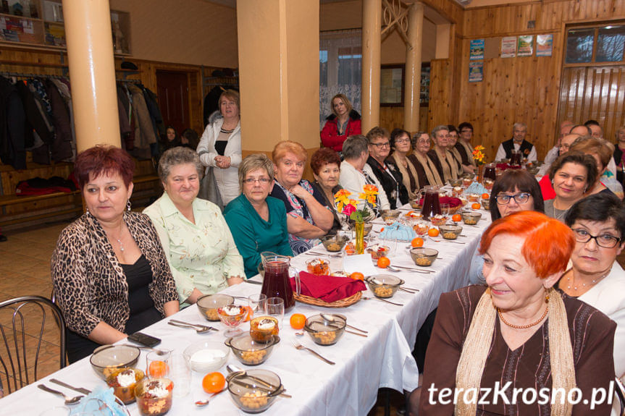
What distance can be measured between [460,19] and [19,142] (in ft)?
23.4

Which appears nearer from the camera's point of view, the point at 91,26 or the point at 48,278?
the point at 91,26

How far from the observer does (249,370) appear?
1.22m

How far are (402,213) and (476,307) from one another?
2.06m

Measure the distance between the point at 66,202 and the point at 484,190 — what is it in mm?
5656

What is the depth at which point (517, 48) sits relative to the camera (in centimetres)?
774

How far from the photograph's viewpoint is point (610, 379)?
3.91 feet

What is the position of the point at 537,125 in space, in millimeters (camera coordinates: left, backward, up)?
(-3963, -7836, 1458)

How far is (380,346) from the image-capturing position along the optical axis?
5.03ft

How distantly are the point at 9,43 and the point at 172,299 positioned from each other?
5.09 meters

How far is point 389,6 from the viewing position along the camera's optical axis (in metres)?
6.05

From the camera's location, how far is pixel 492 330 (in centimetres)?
130

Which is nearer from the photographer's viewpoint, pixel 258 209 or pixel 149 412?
pixel 149 412

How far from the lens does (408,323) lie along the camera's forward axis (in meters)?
1.75

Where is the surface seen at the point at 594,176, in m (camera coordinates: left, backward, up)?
(-1.64, -2.58, 0.18)

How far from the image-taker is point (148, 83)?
718cm

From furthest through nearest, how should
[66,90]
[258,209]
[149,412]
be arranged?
[66,90]
[258,209]
[149,412]

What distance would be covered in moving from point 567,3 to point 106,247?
8175 mm

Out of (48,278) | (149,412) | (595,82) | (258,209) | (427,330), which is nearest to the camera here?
(149,412)

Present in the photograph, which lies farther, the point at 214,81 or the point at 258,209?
the point at 214,81

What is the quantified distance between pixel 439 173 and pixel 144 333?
4674 mm

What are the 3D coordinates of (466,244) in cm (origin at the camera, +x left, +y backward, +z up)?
(-89, -257, -21)

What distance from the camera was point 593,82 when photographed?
750cm
